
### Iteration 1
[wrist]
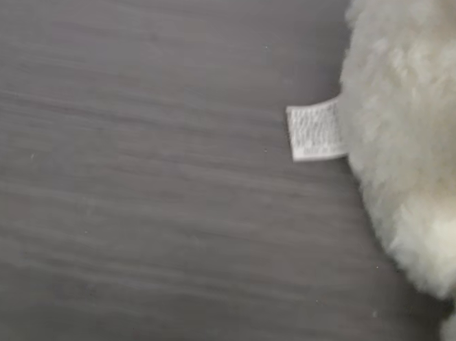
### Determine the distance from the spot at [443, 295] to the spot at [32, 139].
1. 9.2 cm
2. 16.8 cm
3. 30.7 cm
2

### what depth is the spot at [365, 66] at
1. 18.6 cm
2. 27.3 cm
1

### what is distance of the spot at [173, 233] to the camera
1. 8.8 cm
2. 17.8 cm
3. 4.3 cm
2


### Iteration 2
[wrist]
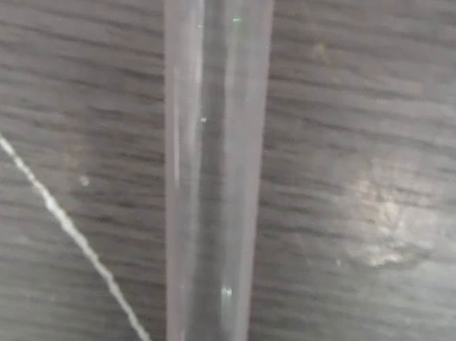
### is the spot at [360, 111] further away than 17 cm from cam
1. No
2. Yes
1

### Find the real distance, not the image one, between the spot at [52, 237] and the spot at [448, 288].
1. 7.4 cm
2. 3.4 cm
1

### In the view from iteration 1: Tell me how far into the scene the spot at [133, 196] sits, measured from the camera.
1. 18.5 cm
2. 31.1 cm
1

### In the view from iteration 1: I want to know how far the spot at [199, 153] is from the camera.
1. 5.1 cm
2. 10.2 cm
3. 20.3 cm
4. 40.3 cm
3

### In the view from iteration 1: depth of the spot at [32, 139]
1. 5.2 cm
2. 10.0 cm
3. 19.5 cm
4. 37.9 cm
3

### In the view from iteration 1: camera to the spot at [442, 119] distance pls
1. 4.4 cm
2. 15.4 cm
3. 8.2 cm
2

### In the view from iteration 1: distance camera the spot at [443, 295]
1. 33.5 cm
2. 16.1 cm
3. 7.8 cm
2

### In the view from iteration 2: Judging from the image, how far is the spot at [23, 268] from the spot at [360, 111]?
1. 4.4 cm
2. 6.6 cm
2

